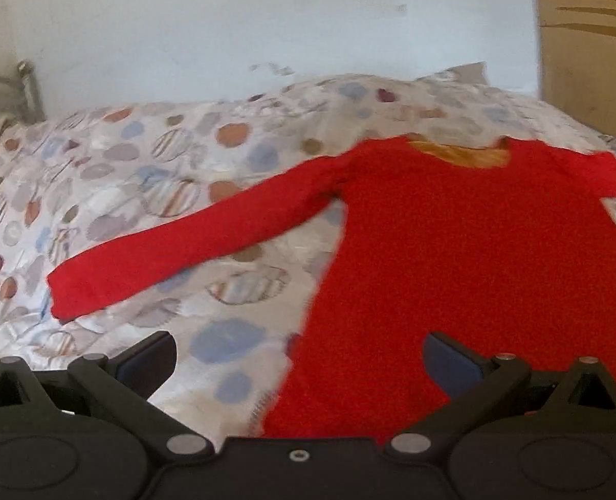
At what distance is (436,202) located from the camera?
0.440m

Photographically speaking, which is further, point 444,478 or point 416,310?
point 416,310

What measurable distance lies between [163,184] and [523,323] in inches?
20.06

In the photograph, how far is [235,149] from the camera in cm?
62.2

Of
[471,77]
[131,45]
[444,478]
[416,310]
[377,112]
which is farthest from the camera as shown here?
[131,45]

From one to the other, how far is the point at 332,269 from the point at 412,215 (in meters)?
0.119

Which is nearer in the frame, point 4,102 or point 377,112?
point 377,112

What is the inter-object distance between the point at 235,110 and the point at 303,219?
1.111ft

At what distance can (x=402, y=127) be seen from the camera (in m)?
0.633

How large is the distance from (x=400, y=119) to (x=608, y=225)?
1.334 ft

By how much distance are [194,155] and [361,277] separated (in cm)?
41.8

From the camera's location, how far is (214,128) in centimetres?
65.6

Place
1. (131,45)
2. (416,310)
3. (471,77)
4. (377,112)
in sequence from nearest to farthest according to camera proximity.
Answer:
(416,310) < (377,112) < (471,77) < (131,45)

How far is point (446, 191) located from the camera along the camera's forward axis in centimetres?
45.6

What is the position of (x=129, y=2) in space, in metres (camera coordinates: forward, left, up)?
(1.252, 0.755, 1.052)

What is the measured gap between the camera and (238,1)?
127.1cm

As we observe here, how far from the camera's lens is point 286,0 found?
1.269 m

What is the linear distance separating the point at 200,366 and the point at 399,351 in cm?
17.1

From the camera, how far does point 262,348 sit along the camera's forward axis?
327 millimetres

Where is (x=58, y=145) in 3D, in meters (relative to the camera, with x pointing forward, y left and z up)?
(0.685, 0.545, 0.227)

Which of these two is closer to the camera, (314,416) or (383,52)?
(314,416)

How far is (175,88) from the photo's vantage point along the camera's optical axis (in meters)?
1.461

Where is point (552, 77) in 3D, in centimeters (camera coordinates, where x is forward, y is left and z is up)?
(121.9, -100.9, 70.0)
